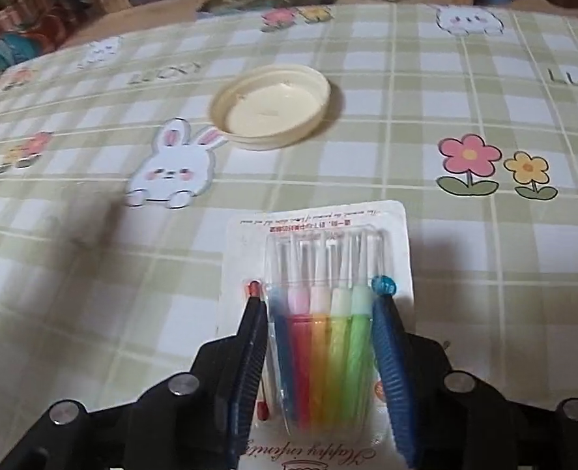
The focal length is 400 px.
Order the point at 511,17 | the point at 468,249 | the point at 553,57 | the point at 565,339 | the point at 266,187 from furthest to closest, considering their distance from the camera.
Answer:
the point at 511,17 → the point at 553,57 → the point at 266,187 → the point at 468,249 → the point at 565,339

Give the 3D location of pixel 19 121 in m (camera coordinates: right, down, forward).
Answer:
(-0.346, -0.136, 0.412)

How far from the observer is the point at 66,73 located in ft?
1.499

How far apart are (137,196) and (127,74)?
0.207m

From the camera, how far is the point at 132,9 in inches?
25.52

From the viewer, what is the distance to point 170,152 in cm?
29.7

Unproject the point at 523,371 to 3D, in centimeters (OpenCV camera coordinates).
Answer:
(10.7, 6.5, 15.6)

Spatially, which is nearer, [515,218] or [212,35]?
[515,218]

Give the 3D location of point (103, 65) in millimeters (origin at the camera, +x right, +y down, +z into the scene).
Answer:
(-239, -208, 437)

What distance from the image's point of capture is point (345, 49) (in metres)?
0.335

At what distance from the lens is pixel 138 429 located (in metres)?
0.067

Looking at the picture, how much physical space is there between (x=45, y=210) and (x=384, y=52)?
32.4 centimetres

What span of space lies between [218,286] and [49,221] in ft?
0.565

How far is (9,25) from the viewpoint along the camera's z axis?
53.9cm

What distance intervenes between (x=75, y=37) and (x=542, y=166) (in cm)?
81.1

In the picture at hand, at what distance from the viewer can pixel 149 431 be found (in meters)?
0.067

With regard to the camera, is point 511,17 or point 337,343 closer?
point 337,343

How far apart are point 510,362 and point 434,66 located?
0.244m

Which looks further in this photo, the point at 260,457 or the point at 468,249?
the point at 468,249

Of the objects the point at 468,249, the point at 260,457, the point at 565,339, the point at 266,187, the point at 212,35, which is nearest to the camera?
the point at 260,457

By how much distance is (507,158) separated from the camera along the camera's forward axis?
22.8 centimetres

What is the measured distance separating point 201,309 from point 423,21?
0.338m

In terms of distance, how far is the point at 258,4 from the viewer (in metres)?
0.504
